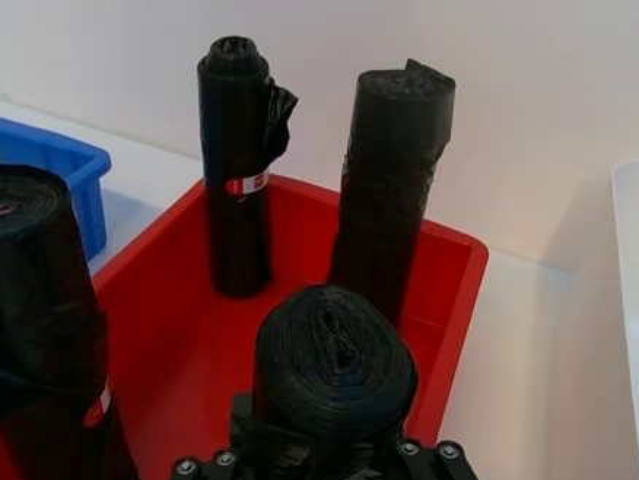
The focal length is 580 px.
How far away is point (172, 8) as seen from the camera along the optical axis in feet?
1.417

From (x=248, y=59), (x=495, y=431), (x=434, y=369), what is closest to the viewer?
(x=434, y=369)

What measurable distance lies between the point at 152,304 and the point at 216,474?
0.201 meters

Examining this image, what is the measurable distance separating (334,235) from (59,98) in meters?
0.336

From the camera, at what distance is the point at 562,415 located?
0.299 meters

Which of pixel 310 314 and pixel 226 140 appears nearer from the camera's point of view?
pixel 310 314

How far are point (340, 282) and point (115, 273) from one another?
123 millimetres

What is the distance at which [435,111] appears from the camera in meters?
0.261

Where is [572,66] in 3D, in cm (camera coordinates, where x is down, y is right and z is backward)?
(-10.6, 15.4, -35.1)

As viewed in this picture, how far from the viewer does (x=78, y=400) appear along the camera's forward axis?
203 millimetres

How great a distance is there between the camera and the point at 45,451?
211 millimetres

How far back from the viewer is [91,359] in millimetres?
200

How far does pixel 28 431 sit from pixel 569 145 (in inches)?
13.64

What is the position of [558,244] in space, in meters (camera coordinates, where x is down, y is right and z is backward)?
(0.003, 0.173, -0.423)

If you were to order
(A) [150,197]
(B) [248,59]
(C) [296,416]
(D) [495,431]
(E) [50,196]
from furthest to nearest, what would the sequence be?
1. (A) [150,197]
2. (D) [495,431]
3. (B) [248,59]
4. (E) [50,196]
5. (C) [296,416]

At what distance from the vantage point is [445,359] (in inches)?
10.27

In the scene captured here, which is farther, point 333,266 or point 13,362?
point 333,266

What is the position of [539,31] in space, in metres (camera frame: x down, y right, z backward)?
(-0.127, 0.133, -0.347)

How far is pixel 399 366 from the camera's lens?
0.429 feet

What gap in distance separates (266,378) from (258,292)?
247 mm

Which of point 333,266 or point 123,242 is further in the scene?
point 123,242

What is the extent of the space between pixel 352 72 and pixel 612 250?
0.215m

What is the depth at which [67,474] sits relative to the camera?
223 mm
